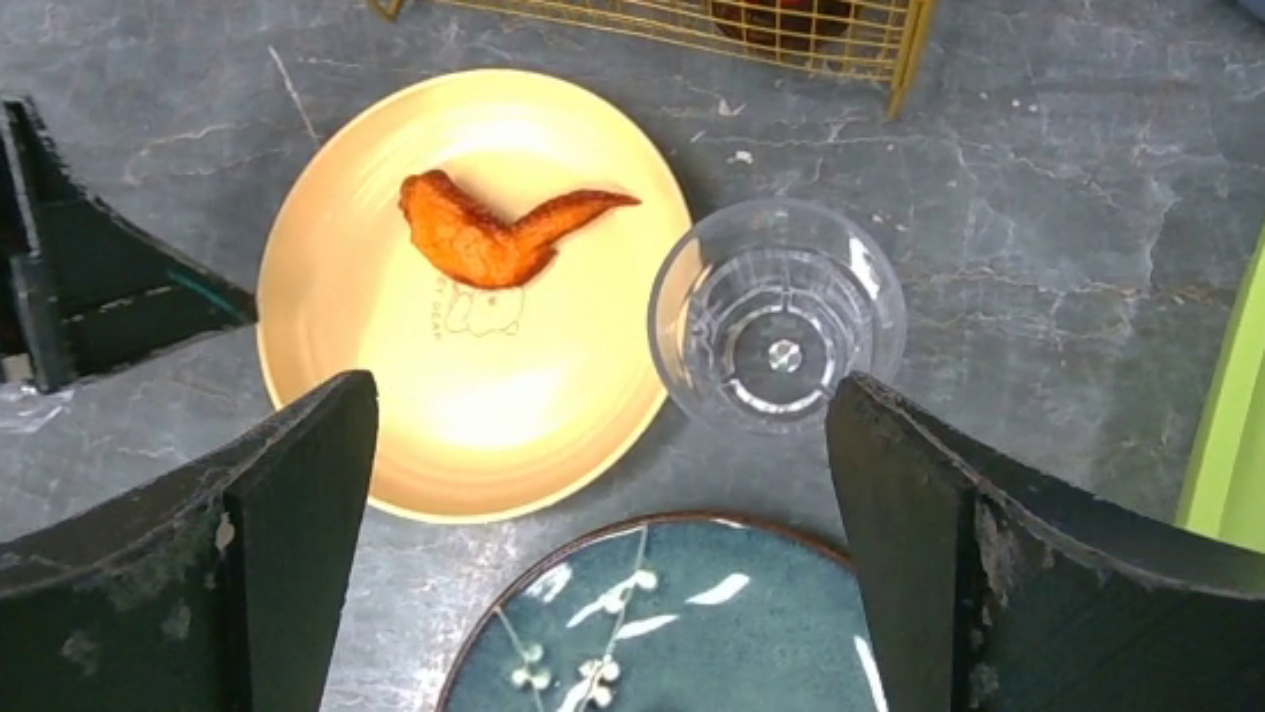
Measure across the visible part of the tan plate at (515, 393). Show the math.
Real size ≈ 19.8 cm
Edges: (435, 519), (501, 72)
Size in pixels = √((501 − 435)² + (519 − 72)²) = 452 px
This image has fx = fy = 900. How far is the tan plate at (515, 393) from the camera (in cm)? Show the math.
Depth = focal length × real size / size in pixels = 900 × 19.8 / 452 = 39.4 cm
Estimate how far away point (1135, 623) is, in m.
0.064
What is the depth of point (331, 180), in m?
0.418
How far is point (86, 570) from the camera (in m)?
0.074
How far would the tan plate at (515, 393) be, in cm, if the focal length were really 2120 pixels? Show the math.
Depth = focal length × real size / size in pixels = 2120 × 19.8 / 452 = 92.9 cm
